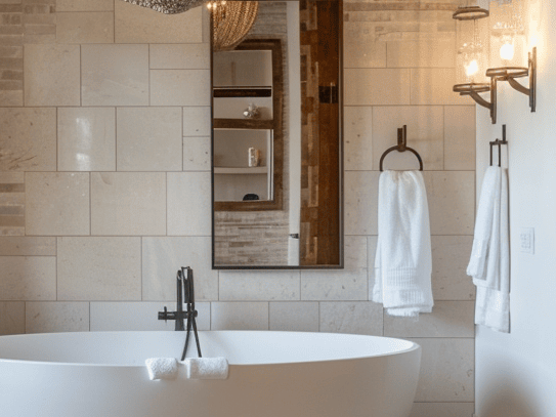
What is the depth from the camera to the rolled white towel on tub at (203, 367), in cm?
320.9
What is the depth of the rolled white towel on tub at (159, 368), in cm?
320.9
